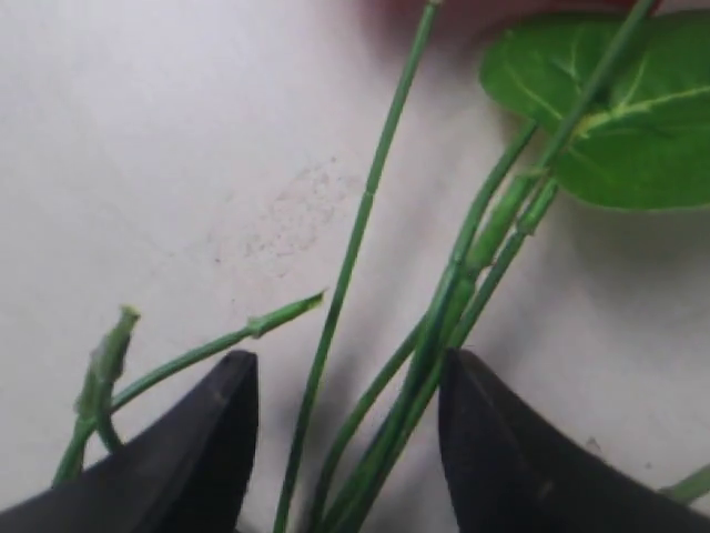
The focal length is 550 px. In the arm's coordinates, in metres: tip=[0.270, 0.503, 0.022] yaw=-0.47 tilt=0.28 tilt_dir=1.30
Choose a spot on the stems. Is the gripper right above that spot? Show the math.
Stems: pixel (445, 321)
Where the gripper would land: (355, 352)
Error right in the picture ~ 0.023 m
Error up in the picture ~ 0.010 m
Picture right, in the arm's axes = (cos(yaw), sin(yaw)) = (cos(-0.47), sin(-0.47)) = (0.892, -0.453)
Picture up, in the arm's axes = (-sin(yaw), cos(yaw)) = (0.453, 0.892)
Move = error right * picture right + error up * picture up = 0.023 * (0.892, -0.453) + 0.010 * (0.453, 0.892) = (0.025, -0.001) m
New position = tip + move = (0.270, 0.503) + (0.025, -0.001) = (0.295, 0.502) m
Distance to move = sqrt(0.025**2 + (-0.001)**2) = 0.025 m
Lined up (within 0.02 m)? 0.025 >= 0.02, so no
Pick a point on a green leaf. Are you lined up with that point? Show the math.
Green leaf: pixel (605, 111)
Where the gripper would land: (355, 352)
Error right in the picture ~ 0.049 m
Error up in the picture ~ 0.060 m
Picture right, in the arm's axes = (cos(yaw), sin(yaw)) = (cos(-0.47), sin(-0.47)) = (0.892, -0.453)
Picture up, in the arm's axes = (-sin(yaw), cos(yaw)) = (0.453, 0.892)
Move = error right * picture right + error up * picture up = 0.049 * (0.892, -0.453) + 0.060 * (0.453, 0.892) = (0.071, 0.031) m
New position = tip + move = (0.270, 0.503) + (0.071, 0.031) = (0.341, 0.534) m
Distance to move = sqrt(0.071**2 + 0.031**2) = 0.077 m
Lined up (within 0.02 m)? 0.077 >= 0.02, so no
